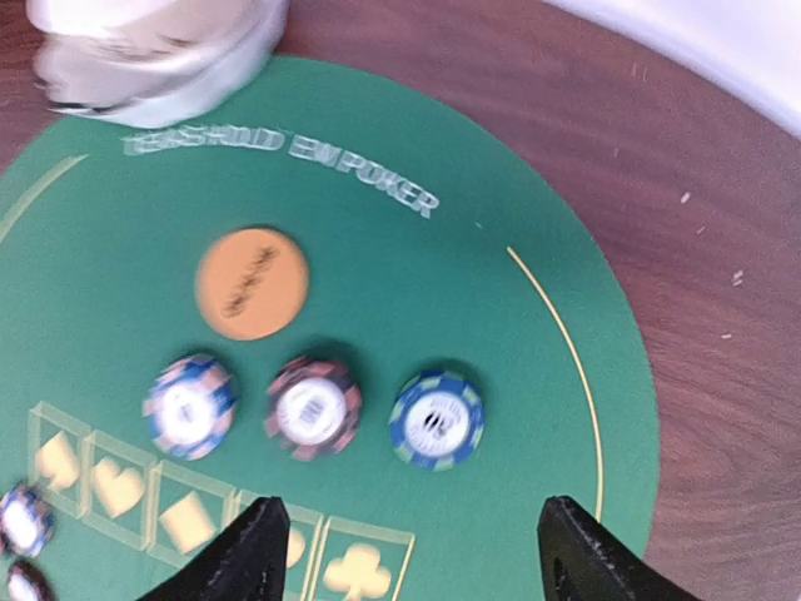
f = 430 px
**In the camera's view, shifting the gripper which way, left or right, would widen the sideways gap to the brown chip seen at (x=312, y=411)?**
right

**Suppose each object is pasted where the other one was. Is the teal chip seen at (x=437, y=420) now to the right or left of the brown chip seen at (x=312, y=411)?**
left

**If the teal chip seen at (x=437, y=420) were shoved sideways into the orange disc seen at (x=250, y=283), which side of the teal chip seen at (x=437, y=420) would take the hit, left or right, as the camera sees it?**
left

